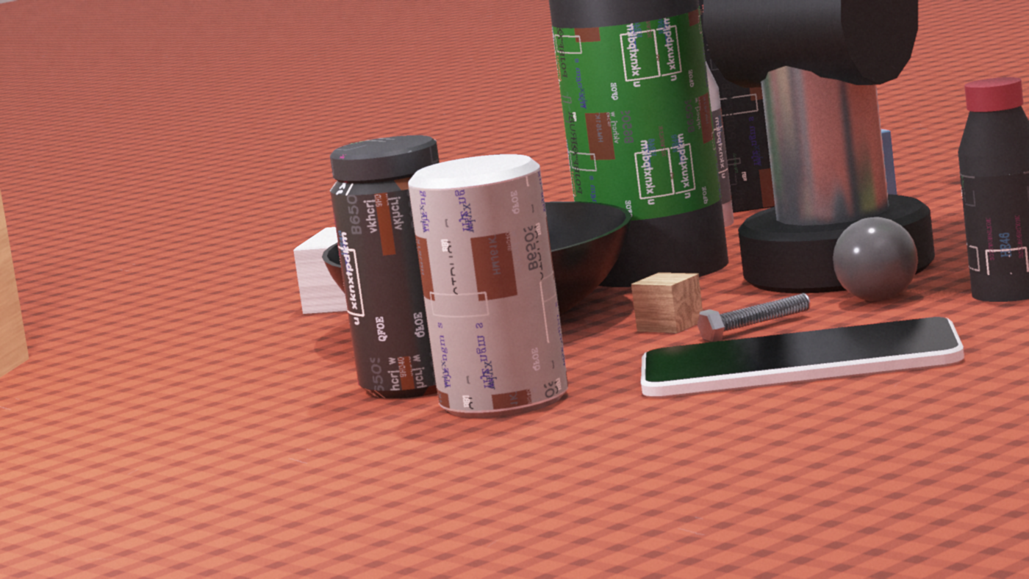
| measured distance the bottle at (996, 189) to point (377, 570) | 0.47m. |
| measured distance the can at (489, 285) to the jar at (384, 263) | 0.08m. |
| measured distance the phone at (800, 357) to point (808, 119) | 0.22m. |
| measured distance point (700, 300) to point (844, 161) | 0.12m. |
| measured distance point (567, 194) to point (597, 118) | 0.35m. |
